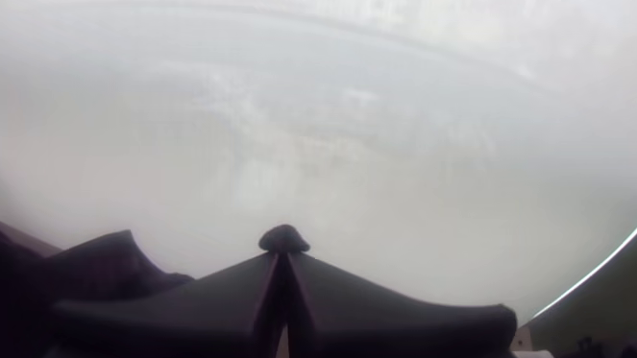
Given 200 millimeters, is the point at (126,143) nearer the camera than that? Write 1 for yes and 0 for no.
0
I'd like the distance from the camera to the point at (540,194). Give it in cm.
approximately 40.1 centimeters
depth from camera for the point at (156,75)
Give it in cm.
approximately 33.1 centimeters
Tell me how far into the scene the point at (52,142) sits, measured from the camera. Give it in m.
approximately 0.361 meters
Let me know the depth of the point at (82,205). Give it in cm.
approximately 35.6 centimeters
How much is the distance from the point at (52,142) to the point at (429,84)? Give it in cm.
approximately 51.0 centimeters
